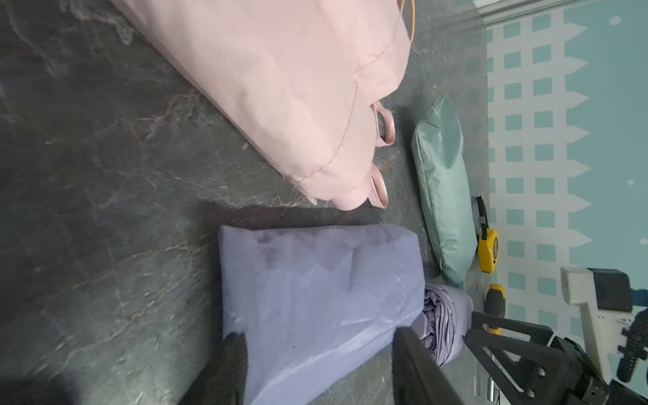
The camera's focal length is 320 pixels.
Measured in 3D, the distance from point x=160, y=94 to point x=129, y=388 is 0.100 m.
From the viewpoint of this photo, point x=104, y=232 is 0.107 m away.
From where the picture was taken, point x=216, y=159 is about 0.140 m away.
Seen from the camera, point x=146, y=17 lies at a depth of 0.087 m.
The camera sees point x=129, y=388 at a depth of 0.117 m.
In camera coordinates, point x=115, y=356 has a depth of 0.112 m.
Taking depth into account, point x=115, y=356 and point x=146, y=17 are 0.105 m apart.
